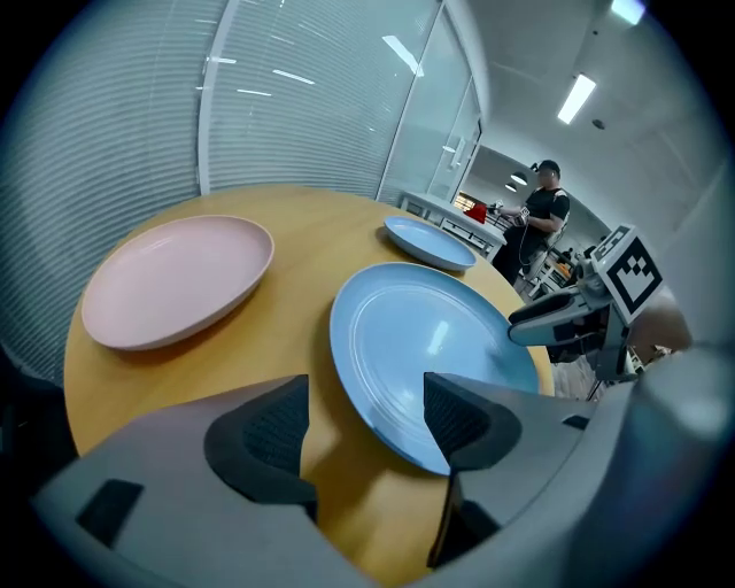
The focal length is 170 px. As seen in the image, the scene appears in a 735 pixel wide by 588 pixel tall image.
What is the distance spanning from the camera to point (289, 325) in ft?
0.57

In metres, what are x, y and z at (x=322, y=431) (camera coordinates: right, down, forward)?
(-0.035, 0.106, 0.110)

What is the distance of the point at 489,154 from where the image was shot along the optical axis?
293.6 cm

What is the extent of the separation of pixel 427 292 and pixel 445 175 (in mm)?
2848

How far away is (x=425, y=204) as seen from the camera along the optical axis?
1.50 m

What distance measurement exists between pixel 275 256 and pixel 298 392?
0.24 m

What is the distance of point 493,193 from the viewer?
11.227 ft

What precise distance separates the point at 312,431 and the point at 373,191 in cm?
142.8

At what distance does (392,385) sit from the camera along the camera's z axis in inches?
5.81

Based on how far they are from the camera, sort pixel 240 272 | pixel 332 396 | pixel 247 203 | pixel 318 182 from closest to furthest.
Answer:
1. pixel 332 396
2. pixel 240 272
3. pixel 247 203
4. pixel 318 182

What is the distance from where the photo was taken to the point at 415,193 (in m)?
1.67

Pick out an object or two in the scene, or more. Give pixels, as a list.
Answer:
- person [540,223]

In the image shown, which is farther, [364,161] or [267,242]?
[364,161]

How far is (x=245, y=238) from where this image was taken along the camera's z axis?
235mm

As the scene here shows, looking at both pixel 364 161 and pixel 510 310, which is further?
pixel 364 161

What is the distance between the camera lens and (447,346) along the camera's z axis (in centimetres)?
19.9

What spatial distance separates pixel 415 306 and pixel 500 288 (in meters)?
0.32

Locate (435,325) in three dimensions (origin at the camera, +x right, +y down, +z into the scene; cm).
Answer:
(8.9, 4.3, 21.7)
